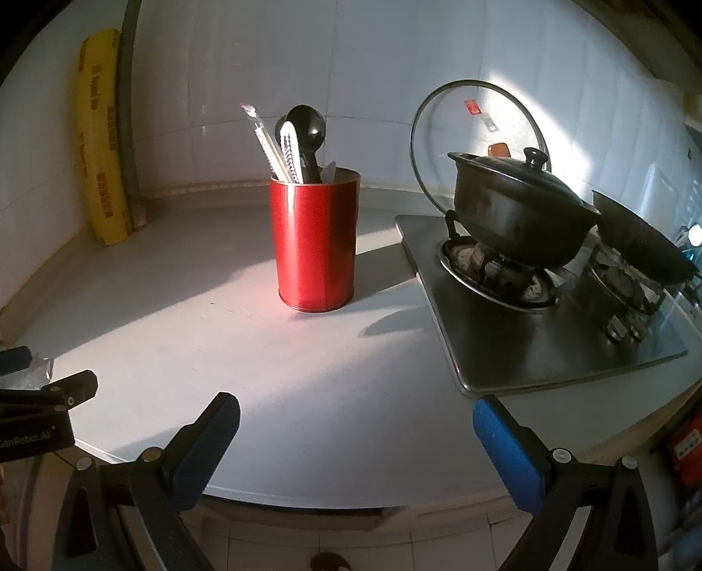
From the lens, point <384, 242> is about 45 centimetres away.
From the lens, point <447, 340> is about 28 centimetres away.
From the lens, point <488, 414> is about 9 centimetres away.
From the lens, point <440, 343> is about 28 centimetres away.
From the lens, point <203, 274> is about 36 centimetres away.
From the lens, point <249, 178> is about 55 centimetres away.
